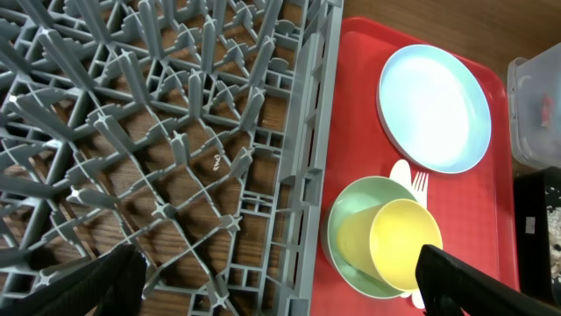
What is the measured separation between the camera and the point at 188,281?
0.866ft

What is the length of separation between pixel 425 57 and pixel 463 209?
0.219 metres

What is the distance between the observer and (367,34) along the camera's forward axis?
0.400 meters

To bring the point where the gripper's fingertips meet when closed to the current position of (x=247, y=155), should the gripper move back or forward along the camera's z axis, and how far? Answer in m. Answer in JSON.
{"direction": "forward", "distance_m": 0.121}

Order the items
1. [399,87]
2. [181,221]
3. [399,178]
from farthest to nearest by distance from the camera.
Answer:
[399,87] > [399,178] > [181,221]

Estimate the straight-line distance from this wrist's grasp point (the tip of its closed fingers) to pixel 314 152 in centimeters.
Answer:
14.5

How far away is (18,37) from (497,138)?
1.955 feet

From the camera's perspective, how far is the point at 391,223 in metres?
0.259

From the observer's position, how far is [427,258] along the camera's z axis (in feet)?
0.291

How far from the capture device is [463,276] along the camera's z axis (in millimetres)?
71

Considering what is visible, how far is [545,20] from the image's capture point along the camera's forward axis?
0.537m

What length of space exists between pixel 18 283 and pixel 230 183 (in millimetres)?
188

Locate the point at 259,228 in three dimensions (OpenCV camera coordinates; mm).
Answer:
(-23, 72, 295)

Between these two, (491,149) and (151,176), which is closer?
(151,176)

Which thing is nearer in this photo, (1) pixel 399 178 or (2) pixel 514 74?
(1) pixel 399 178

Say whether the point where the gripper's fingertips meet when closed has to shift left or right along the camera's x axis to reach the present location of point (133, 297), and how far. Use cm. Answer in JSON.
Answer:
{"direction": "left", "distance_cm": 4.6}

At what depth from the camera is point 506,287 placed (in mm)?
65

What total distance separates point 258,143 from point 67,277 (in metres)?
0.251

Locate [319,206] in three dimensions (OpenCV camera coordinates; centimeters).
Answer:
(2.9, 3.6, 21.7)

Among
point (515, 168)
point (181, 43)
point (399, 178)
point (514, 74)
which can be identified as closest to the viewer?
point (181, 43)

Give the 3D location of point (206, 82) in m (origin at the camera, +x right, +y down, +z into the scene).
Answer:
(-0.080, -0.082, 0.306)

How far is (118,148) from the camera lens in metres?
0.249

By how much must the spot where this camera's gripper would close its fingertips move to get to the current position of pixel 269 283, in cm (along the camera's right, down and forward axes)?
(-1.0, 8.9, 18.3)

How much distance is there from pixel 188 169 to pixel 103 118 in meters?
0.095

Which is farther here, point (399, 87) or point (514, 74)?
point (514, 74)

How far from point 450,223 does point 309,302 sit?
0.863 feet

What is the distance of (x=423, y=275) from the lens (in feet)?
0.299
